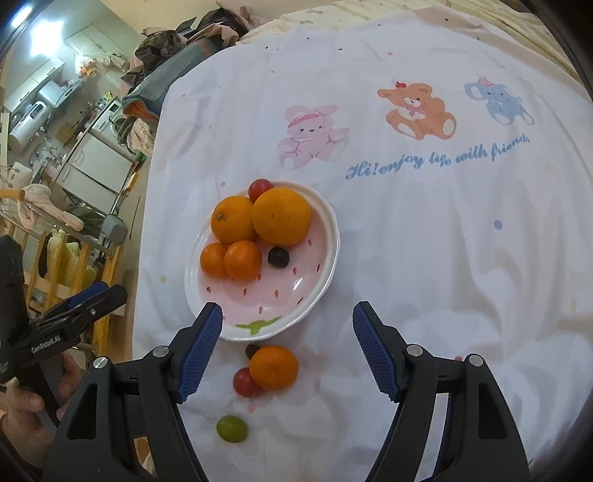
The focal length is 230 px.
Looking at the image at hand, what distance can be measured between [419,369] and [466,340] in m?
0.130

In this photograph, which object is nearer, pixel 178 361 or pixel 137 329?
pixel 178 361

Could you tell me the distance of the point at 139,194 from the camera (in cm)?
174.3

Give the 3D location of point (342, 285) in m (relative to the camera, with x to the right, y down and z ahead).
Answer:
(0.051, 0.036, 0.208)

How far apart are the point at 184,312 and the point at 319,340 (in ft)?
0.608

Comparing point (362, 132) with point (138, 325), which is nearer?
point (362, 132)

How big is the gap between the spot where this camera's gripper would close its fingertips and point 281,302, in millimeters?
107

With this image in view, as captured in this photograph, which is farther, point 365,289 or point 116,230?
point 116,230

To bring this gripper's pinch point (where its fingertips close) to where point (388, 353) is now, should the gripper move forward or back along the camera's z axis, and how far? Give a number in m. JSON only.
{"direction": "back", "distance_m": 0.055}

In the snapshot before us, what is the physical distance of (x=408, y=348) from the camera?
0.075 meters

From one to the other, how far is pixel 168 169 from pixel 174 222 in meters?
0.128

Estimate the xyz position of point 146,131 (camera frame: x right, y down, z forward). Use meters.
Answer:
(-0.526, -0.429, 0.653)

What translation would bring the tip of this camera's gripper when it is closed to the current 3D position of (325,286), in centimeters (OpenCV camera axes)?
(3.2, -0.2, 6.7)

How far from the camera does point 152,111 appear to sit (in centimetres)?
41.3

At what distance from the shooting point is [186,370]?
70 mm

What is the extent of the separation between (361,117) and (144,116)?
0.497 meters

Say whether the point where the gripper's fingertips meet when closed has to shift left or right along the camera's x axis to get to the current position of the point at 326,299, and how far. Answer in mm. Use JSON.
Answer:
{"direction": "right", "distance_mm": 36}

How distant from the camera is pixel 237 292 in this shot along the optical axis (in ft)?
0.865

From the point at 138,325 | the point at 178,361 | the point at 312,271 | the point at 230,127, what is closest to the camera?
the point at 178,361

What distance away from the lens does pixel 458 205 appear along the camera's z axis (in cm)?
18.1

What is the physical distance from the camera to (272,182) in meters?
0.281

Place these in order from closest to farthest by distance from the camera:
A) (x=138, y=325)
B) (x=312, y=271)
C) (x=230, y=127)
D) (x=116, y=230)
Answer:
1. (x=312, y=271)
2. (x=138, y=325)
3. (x=230, y=127)
4. (x=116, y=230)

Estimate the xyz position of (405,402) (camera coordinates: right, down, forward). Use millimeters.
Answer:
(36, 47, 50)

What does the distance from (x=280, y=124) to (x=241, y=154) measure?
0.272 feet

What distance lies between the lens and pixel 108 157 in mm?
1835

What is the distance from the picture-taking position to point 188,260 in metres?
0.286

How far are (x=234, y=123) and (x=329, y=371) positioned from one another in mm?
442
